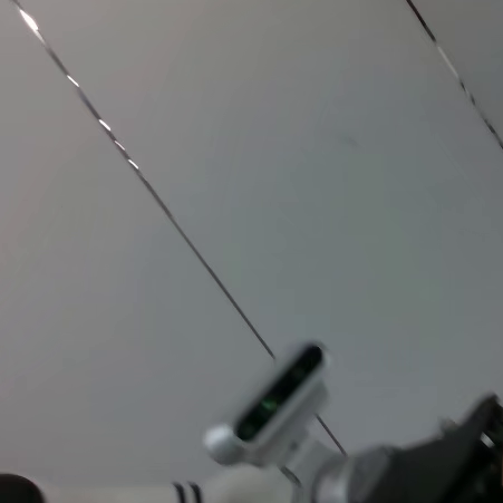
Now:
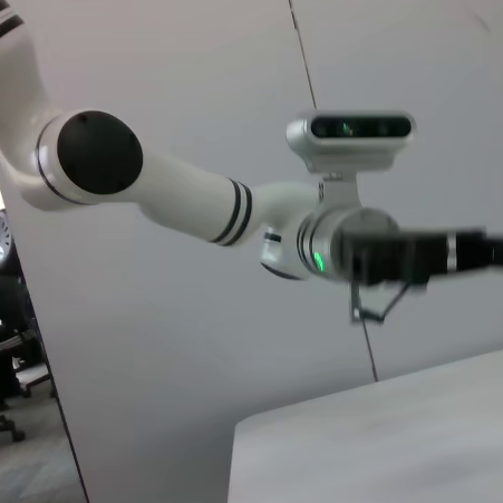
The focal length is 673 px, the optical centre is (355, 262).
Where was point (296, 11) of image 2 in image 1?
[176, 218]
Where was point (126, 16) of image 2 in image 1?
[17, 293]
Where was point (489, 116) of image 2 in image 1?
[399, 231]
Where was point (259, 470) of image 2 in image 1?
out of view
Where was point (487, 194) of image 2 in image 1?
[428, 303]
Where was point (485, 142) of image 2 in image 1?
[405, 256]
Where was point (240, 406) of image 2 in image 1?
out of view
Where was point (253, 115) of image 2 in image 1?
[175, 330]
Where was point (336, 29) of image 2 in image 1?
[221, 217]
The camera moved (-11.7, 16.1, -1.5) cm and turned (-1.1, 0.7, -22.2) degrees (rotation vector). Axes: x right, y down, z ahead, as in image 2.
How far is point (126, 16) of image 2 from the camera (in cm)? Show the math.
Same point in image 1: (17, 293)
Lens distortion: small
Without the rotation = (17, 293) rotated by (1.1, -0.7, 22.2) degrees = (22, 148)
Shift in y = 148 − 16 = 132 px
Pixels from centre = 148 − 262 = -114 px
Depth = (focal length × move down − pixels from centre × move ahead) / shift = (673 × 16.1 − (-114) × (-1.5)) / 132 = (10835.3 − 171) / 132 = 10664.3 / 132 = 80.8 cm
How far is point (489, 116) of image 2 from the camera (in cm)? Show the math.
Same point in image 1: (399, 231)
Lens distortion: small
Without the rotation = (399, 231) rotated by (1.1, -0.7, 22.2) degrees = (402, 236)
Shift in y = 236 − 116 = 120 px
Pixels from centre = 236 − 262 = -26 px
Depth = (focal length × move down − pixels from centre × move ahead) / shift = (673 × 16.1 − (-26) × (-1.5)) / 120 = (10835.3 − 39) / 120 = 10796.3 / 120 = 90.0 cm
